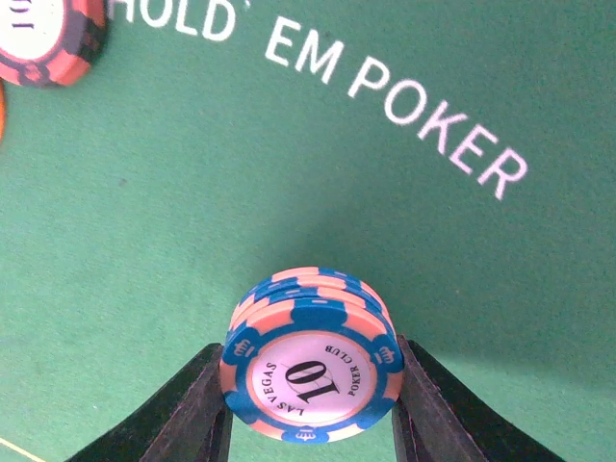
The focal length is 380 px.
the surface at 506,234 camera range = 9.1 cm
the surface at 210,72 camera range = 9.9 cm
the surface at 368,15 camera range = 8.9 cm
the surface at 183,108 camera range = 10.3 cm
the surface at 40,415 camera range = 13.8 cm
